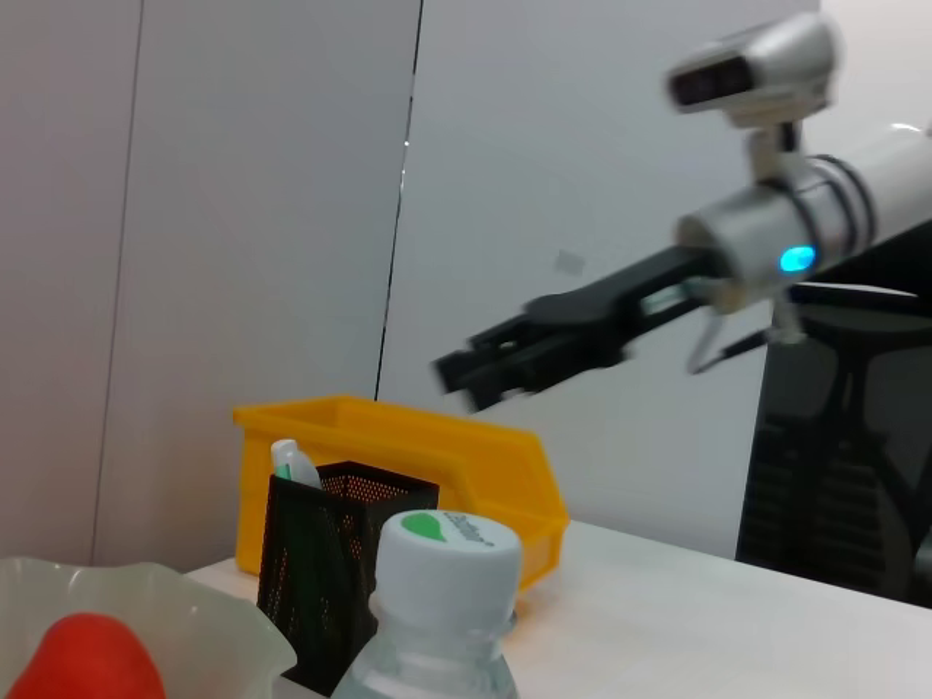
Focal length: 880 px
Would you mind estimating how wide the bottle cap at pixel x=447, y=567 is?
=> 0.031 metres.
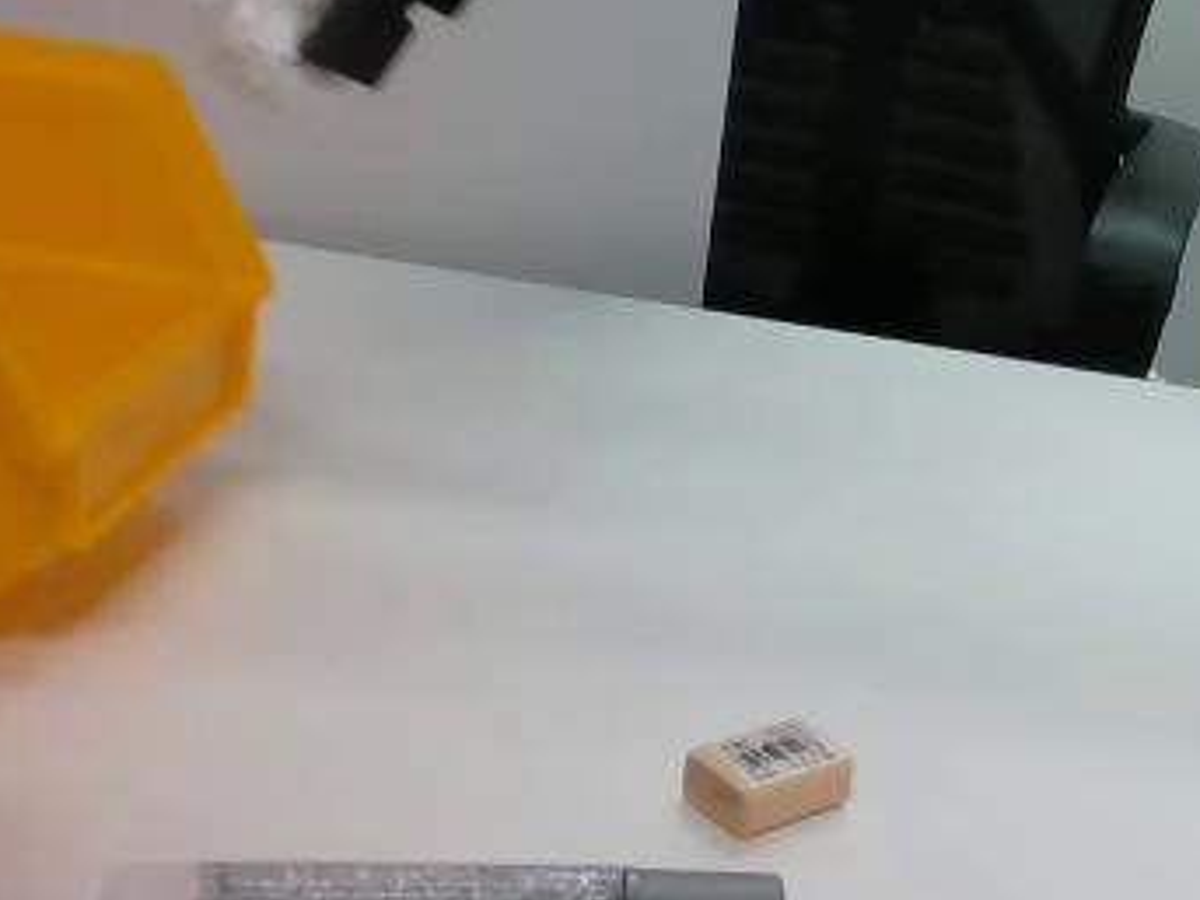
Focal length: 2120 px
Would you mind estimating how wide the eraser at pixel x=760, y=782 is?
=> 0.021 metres.
